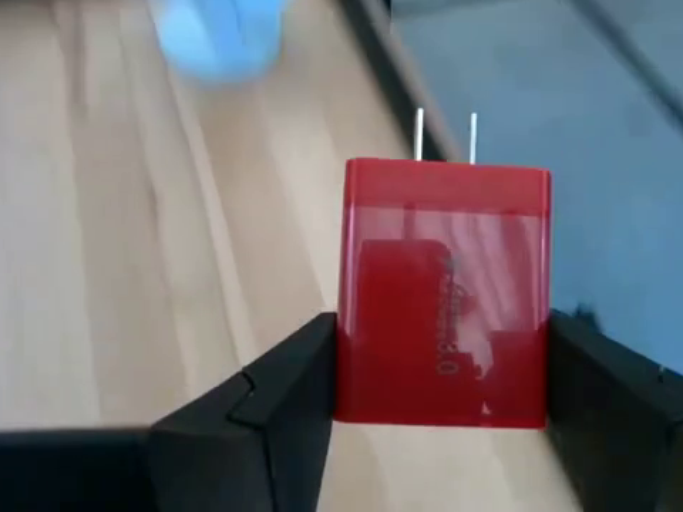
<question>How wide is the red block, for grasping purposes?</question>
<answer>About 44mm</answer>
